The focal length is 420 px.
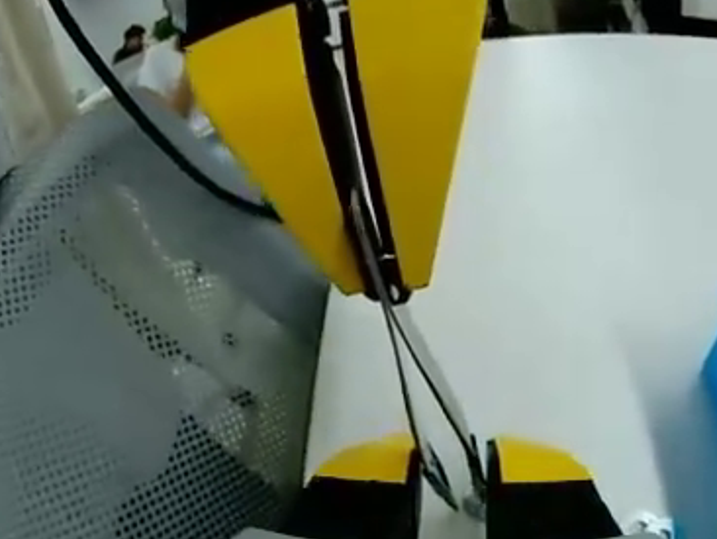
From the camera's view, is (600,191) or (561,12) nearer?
(600,191)

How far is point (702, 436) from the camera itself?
108 mm

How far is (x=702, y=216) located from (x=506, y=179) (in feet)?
0.442

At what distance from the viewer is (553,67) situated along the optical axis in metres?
0.412

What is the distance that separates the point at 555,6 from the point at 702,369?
9.049 feet

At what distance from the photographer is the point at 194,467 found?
0.166 metres

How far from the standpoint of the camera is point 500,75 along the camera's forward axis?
41.6 cm

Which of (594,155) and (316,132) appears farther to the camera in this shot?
(594,155)

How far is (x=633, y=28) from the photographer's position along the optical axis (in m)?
1.446

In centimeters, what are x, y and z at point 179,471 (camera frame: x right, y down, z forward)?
(-8.8, 9.3, 16.3)

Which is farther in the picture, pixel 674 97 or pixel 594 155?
pixel 674 97

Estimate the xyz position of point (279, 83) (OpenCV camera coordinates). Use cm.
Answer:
(-1.3, -2.6, 5.5)

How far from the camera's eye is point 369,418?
163 mm

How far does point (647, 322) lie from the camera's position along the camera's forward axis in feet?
0.501

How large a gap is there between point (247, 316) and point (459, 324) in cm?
10.4

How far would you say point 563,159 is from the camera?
0.261 m

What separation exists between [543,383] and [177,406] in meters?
0.162
